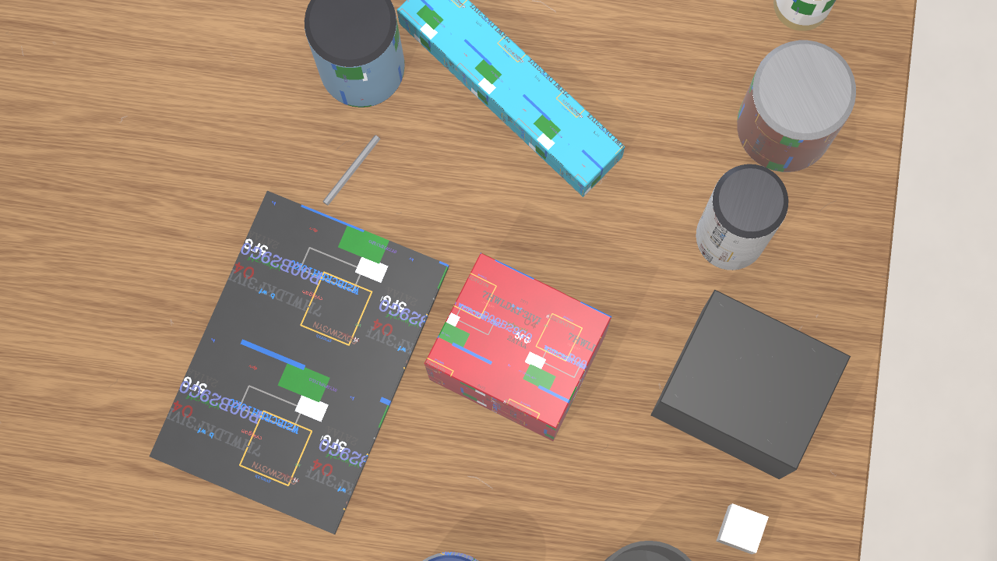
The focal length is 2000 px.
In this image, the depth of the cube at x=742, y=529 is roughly 146 cm.
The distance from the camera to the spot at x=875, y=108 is 154 cm.
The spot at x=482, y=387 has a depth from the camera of 141 cm.
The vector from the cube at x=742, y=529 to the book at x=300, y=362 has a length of 35 cm.
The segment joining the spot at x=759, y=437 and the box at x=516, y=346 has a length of 18 cm.
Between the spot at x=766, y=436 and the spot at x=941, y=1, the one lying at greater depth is the spot at x=941, y=1.
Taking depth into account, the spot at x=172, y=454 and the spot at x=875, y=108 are 60 cm apart.
